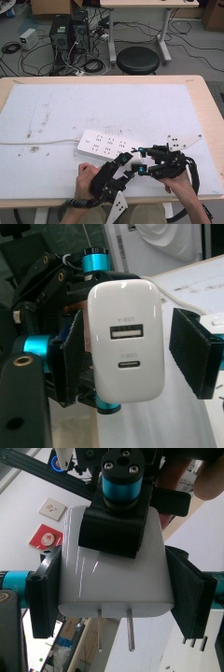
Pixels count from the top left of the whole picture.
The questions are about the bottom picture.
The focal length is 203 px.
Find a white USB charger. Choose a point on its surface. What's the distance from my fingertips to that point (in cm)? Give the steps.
Where the fingertips would meet: pixel (112, 563), depth ≈ 11.2 cm
White USB charger: pixel (111, 574), depth ≈ 8.0 cm
Ahead = object depth - fingertip depth = 8.0 - 11.2 = -3.2 cm
Right of the fingertips ≈ -0.3 cm
Down from the fingertips ≈ 0.4 cm
Total distance = sqrt(ahead^2 + right^2 + down^2) = sqrt((-3.2)^2 + (-0.3)^2 + 0.4^2) = 3.2 cm
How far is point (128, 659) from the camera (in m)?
0.38
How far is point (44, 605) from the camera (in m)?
0.07
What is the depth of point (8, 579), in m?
0.08
